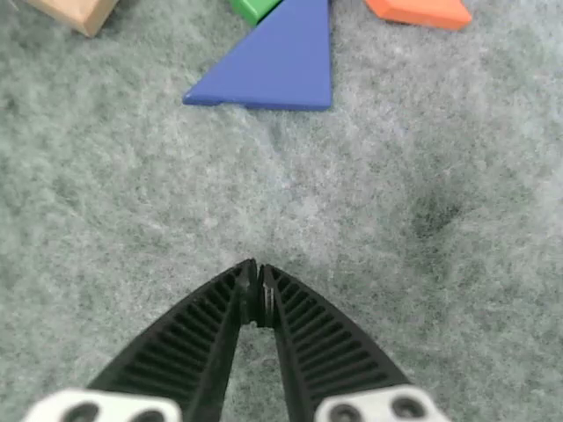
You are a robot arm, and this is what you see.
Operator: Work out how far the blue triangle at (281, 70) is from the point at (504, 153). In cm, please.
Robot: approximately 9.2 centimetres
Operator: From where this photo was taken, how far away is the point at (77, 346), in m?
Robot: approximately 0.123 metres
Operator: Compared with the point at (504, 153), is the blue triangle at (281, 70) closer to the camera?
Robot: yep
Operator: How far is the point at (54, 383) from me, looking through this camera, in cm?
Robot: approximately 12.1 centimetres
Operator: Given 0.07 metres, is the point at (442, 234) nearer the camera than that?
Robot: nope
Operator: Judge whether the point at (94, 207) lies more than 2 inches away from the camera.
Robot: yep
